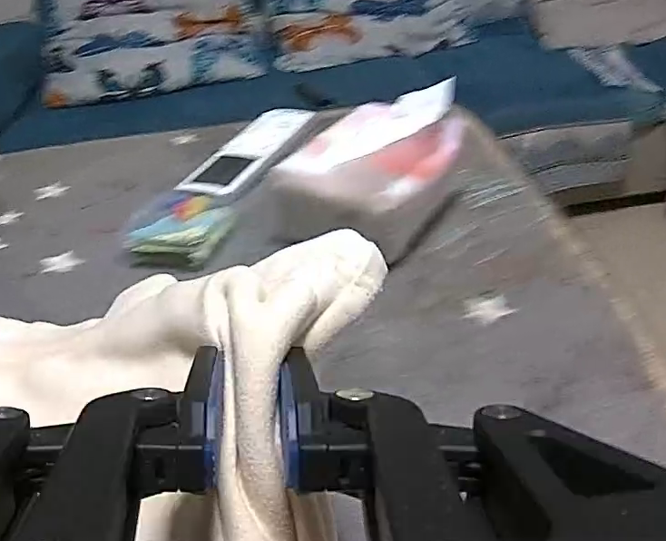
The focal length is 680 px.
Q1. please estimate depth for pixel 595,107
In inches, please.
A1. 60.5 in

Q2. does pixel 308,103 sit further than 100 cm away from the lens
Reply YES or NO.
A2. YES

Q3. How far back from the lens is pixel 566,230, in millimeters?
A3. 440 mm

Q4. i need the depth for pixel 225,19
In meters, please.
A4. 1.822 m

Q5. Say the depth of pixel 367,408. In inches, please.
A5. 4.0 in

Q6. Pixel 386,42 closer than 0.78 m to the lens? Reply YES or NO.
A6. NO

